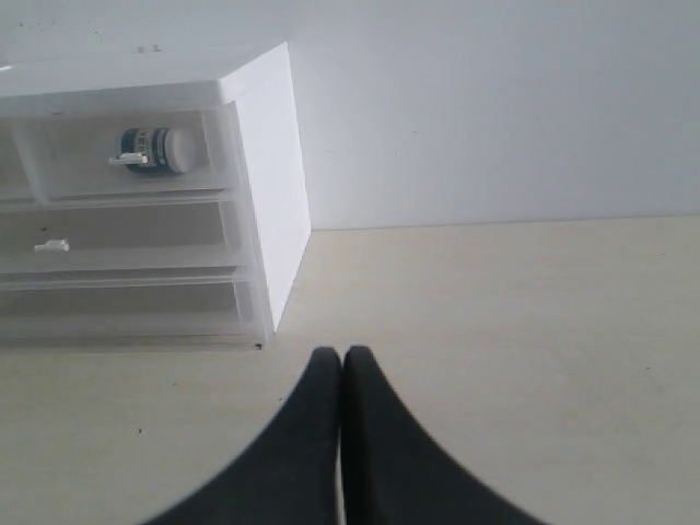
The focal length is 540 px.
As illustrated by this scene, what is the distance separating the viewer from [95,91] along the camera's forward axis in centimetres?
40.5

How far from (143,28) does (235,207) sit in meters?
0.30

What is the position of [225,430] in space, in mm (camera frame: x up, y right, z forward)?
(-142, -92, 407)

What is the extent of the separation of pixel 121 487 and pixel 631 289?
47.3cm

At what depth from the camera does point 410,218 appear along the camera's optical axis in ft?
2.29

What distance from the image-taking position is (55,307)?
522mm

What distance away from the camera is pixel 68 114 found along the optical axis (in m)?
0.41

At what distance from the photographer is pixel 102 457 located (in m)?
0.39

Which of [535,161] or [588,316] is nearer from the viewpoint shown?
[588,316]

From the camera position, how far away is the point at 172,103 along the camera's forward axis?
0.40 meters

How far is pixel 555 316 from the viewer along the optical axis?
19.67 inches

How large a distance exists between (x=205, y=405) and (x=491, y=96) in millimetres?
446

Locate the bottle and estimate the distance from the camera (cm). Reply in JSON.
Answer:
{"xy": [159, 149], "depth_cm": 43.9}

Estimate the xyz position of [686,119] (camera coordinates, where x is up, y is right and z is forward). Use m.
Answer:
(0.137, 0.379, 0.610)

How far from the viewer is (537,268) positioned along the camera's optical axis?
58.4 cm

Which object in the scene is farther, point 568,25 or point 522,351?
point 568,25

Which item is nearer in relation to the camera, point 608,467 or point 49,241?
point 608,467

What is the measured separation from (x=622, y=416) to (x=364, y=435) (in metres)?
0.37
